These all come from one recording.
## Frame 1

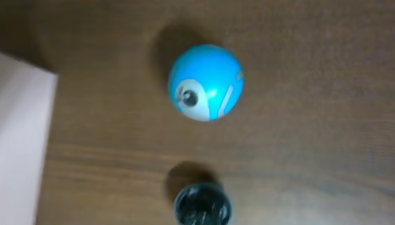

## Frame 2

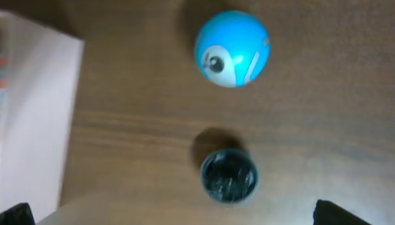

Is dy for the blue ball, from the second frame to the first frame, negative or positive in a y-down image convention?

positive

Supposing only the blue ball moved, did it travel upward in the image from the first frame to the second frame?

yes

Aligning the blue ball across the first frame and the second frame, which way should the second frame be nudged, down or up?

down

